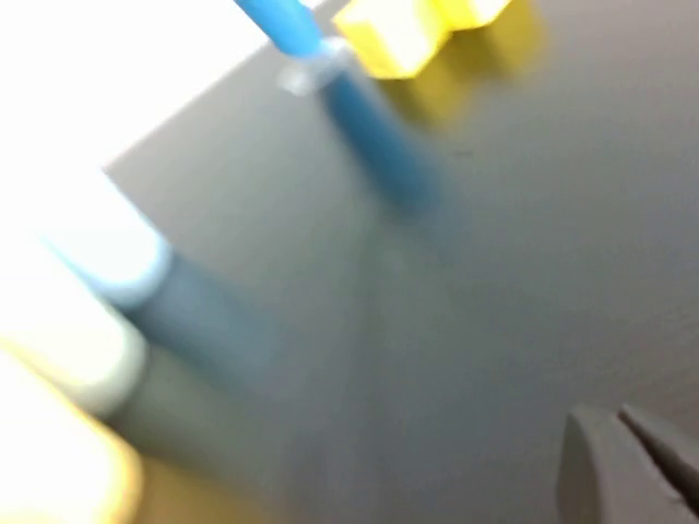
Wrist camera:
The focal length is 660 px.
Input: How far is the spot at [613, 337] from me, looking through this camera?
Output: 16.4 centimeters
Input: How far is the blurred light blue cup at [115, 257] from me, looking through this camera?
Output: 34.5 centimeters
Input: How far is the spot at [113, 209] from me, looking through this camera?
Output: 34.5 centimeters
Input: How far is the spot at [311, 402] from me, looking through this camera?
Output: 21.9 centimeters
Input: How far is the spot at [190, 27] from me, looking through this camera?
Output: 56.3 centimeters
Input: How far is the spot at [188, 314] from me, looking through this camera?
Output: 30.8 centimeters
